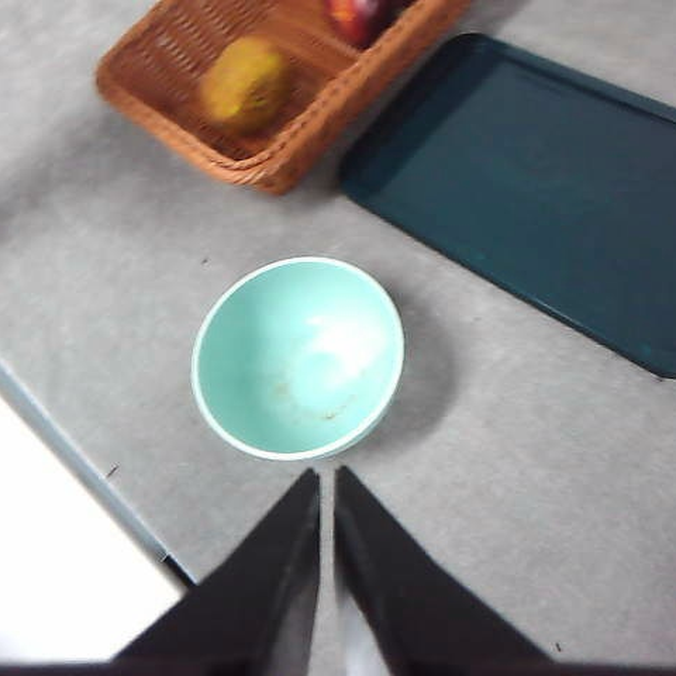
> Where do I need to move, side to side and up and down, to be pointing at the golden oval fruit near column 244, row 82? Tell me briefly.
0.055 m left and 0.076 m up, then it's aligned.
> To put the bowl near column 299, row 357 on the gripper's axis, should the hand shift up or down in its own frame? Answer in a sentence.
To aim directly at the bowl near column 299, row 357, the end effector must shift, in its own frame, down.
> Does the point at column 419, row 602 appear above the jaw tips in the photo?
No.
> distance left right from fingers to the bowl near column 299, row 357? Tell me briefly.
0.016 m left, more or less.
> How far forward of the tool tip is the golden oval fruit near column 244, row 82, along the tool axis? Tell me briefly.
Approx. 0.368 m.
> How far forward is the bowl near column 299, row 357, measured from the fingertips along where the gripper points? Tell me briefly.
About 0.267 m, forward only.
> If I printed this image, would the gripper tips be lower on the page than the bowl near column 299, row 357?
Yes.
